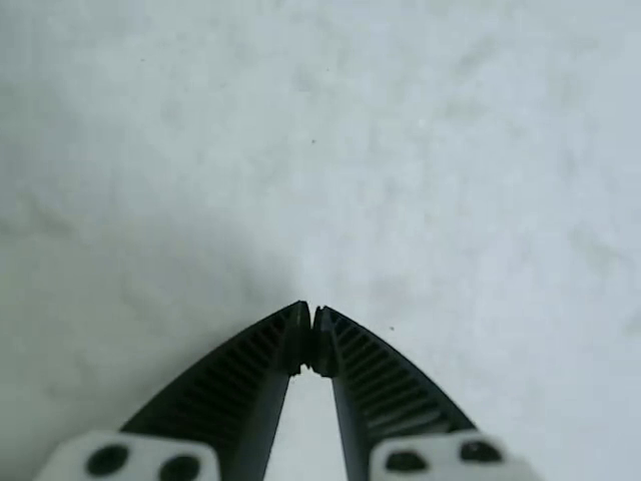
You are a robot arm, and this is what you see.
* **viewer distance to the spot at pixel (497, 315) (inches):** 6.9
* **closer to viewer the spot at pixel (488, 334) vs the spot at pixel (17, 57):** spot at pixel (17, 57)
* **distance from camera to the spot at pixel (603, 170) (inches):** 7.5
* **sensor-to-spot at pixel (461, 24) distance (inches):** 6.9
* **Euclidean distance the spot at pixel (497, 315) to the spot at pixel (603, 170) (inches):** 3.1
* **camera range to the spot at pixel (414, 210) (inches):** 6.7
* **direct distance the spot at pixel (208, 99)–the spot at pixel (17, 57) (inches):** 2.4
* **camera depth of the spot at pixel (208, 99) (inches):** 6.2
